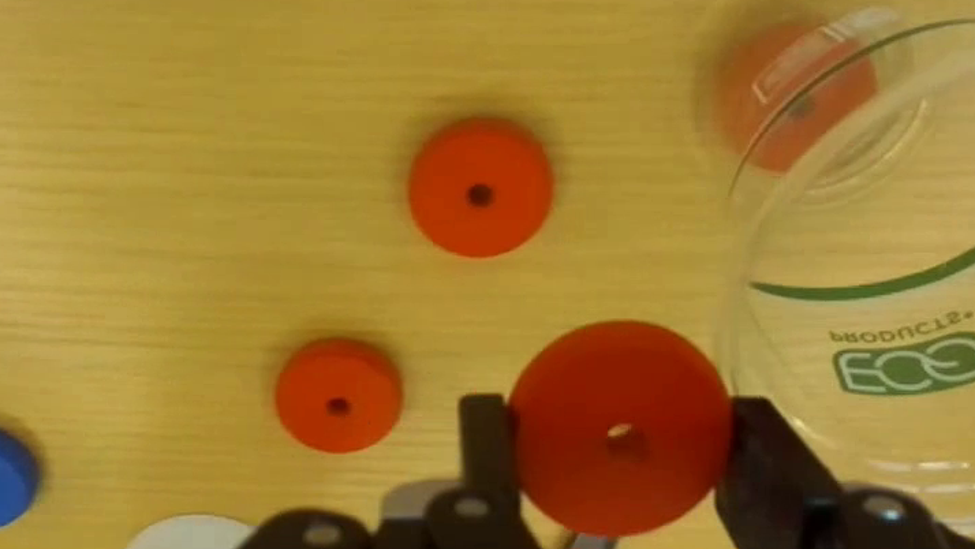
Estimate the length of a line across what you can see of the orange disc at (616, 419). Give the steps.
Physical size: about 3.6 cm
Opposite edges: (582, 328), (658, 527)
Size in pixels = sqrt((658 - 582)^2 + (527 - 328)^2) = 213 px
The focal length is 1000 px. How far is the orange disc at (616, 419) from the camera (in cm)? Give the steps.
Distance from the camera = focal length * physical size / size in pixels = 1000 * 3.6 / 213 = 16.9 cm
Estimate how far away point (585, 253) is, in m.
0.28
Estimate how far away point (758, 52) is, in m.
0.25
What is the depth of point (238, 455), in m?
0.31
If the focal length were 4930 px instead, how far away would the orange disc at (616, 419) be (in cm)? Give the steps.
Distance from the camera = focal length * physical size / size in pixels = 4930 * 3.6 / 213 = 83.3 cm
